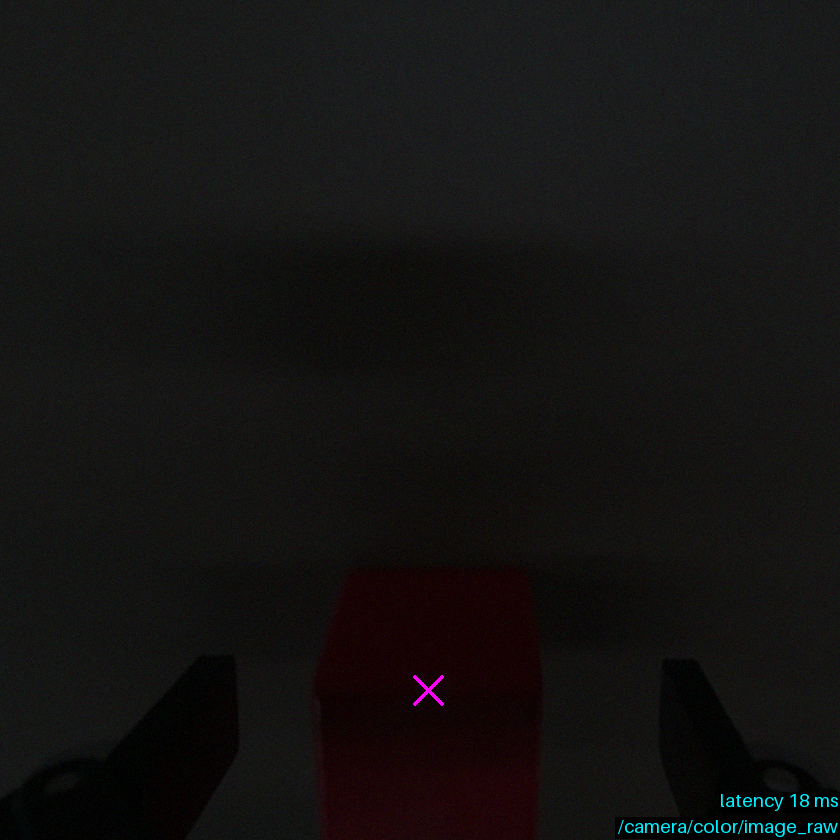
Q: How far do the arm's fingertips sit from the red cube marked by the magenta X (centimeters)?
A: approx 2.6 centimetres
